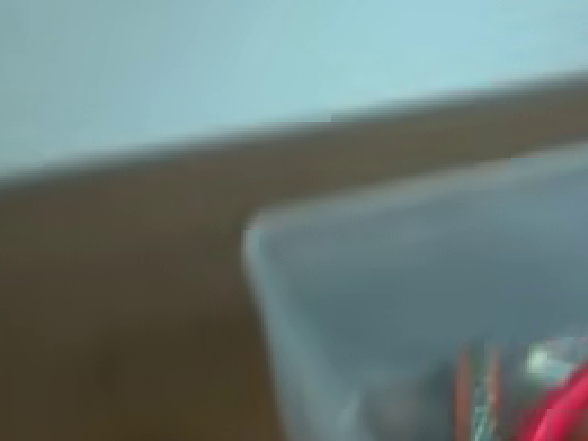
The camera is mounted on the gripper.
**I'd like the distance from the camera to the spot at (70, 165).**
61.2 cm.

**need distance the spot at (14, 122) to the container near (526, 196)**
42.1 cm.

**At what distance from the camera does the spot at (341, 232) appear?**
31.2 cm.

